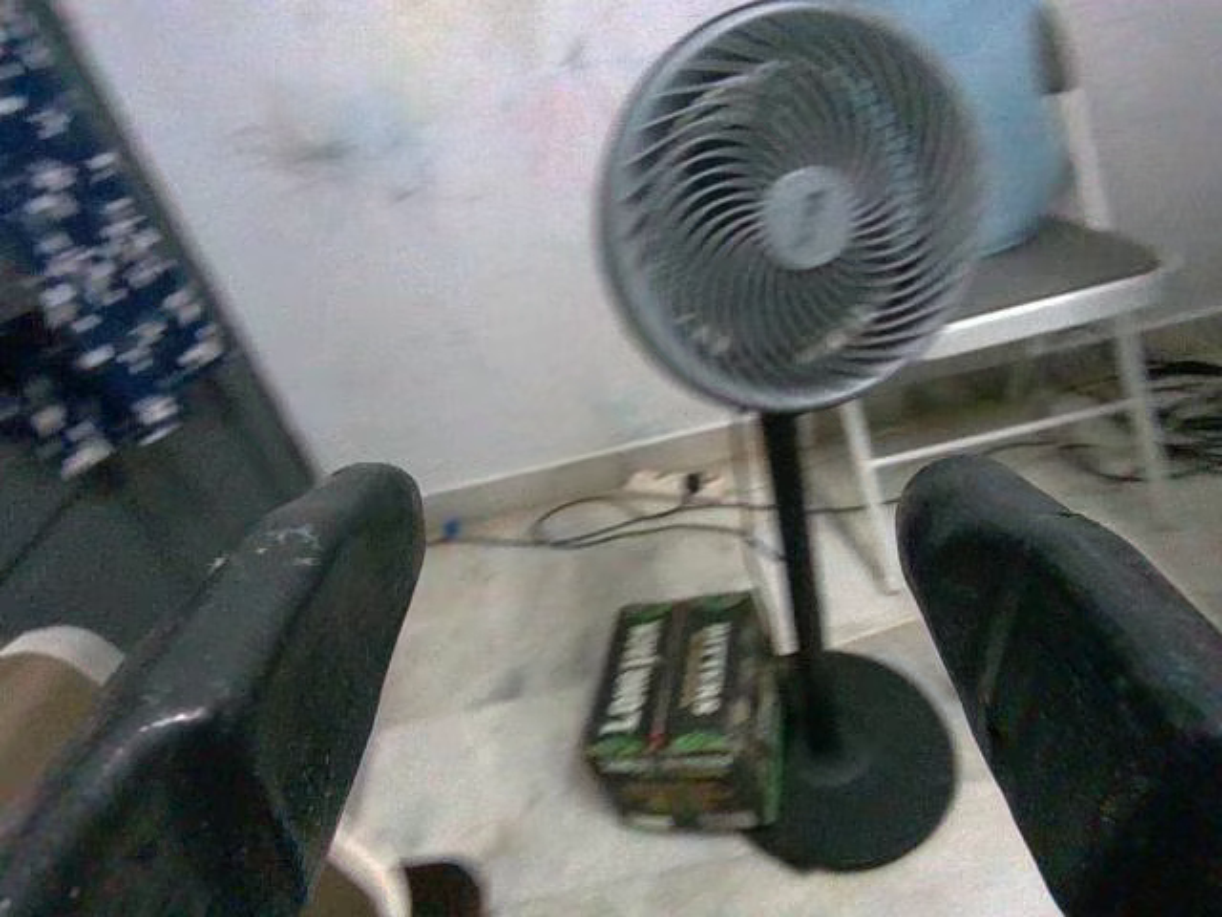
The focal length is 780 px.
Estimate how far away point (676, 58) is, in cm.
46.2
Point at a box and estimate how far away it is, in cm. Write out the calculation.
Pixel: (684, 721)
Opposite edges: (682, 600), (682, 828)
Apparent span = 828 - 600 = 228 px
True span ≈ 25.3 cm
Distance from the camera = focal length · true span / apparent span = 780 · 25.3 / 228 = 86.6 cm
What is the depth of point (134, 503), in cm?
91.9
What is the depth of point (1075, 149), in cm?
106.6
